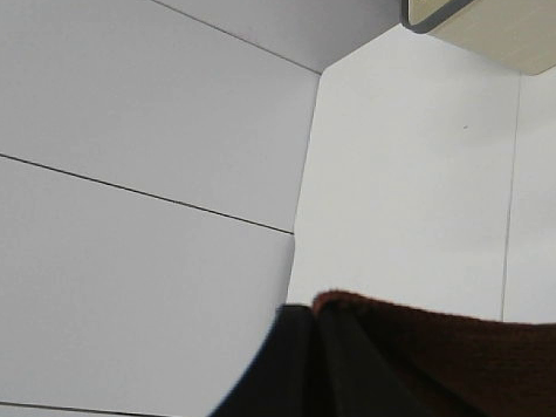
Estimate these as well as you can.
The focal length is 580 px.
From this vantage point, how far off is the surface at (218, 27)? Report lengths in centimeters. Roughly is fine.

Its depth is about 118 cm.

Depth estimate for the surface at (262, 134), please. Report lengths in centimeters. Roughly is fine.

That's 121 cm.

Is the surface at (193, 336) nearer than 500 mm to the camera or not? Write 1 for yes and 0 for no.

0

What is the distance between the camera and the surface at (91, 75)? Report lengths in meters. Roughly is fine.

Somewhere near 1.04 m.

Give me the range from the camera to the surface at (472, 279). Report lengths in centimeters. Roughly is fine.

79 cm or so.

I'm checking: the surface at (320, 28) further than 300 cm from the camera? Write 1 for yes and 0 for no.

0

